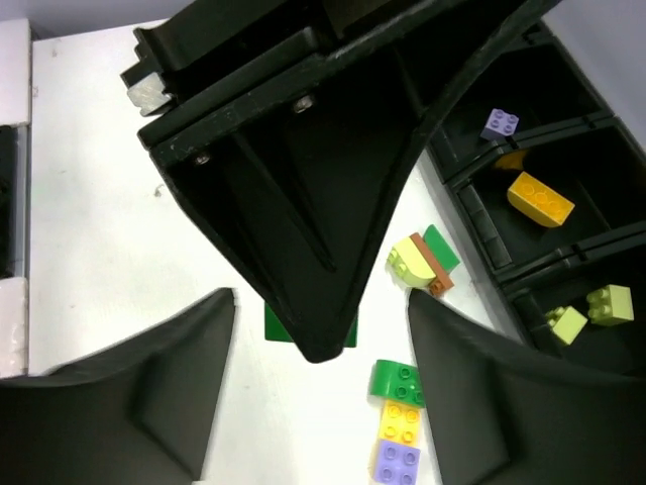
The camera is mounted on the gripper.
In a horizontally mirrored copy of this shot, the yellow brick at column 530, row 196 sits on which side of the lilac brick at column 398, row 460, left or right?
Left

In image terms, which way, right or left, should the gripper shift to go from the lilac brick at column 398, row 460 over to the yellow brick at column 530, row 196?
Right

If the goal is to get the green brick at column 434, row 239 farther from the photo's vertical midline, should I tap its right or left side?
Left

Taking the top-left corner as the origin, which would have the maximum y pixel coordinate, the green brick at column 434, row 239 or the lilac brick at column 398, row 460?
The lilac brick

